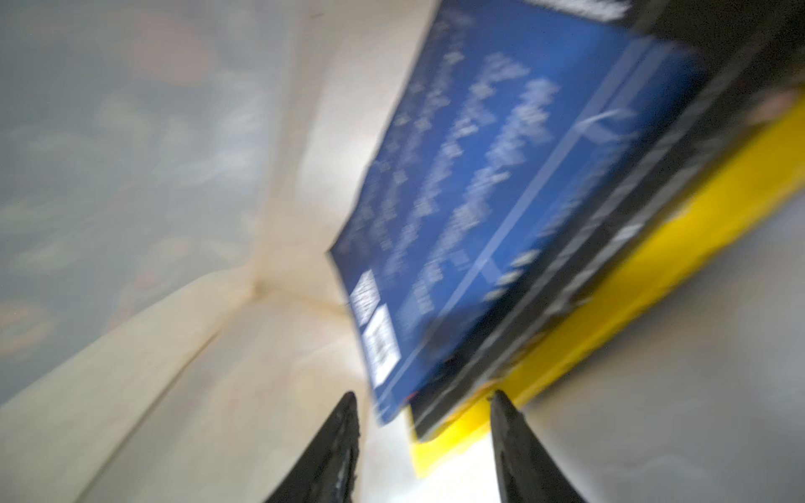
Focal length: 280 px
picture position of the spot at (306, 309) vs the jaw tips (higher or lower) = higher
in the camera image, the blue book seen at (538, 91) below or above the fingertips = above
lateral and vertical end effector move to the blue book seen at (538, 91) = 3.5 centimeters right; 8.9 centimeters up
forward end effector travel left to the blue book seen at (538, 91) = 3.0 centimeters
